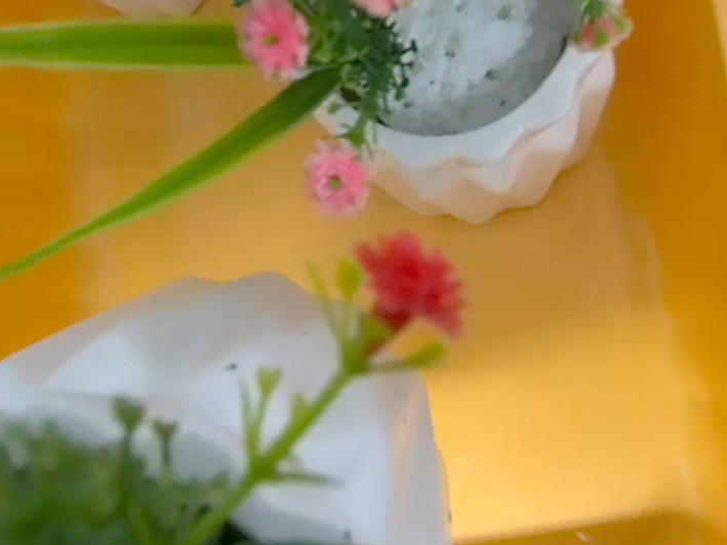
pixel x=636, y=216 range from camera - 238 mm
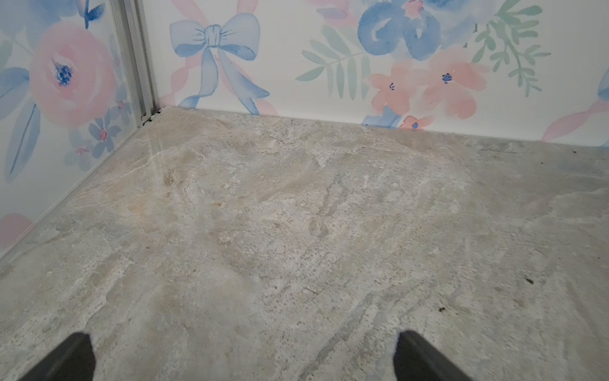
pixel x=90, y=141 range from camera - 386 mm
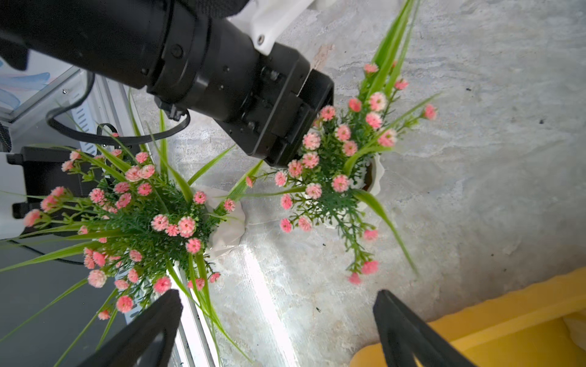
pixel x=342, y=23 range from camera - 283 mm
